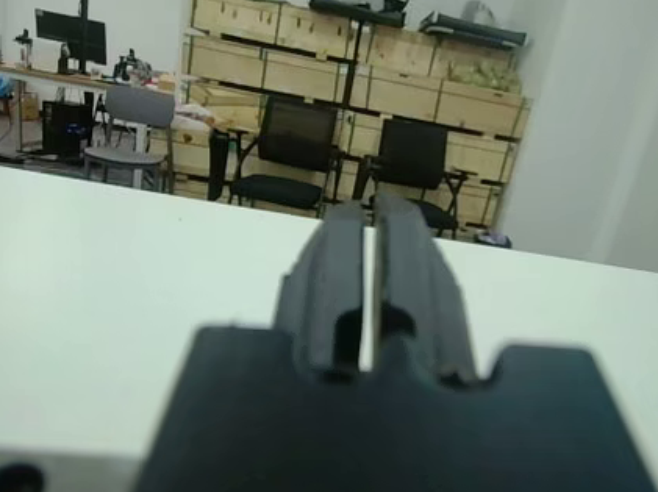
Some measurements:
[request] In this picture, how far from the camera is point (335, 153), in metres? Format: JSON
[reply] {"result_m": 2.68}
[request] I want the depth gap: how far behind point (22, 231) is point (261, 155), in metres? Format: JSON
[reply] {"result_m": 2.22}
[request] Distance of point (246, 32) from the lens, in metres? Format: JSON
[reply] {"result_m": 2.65}
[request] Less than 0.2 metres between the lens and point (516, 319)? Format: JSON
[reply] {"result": false}
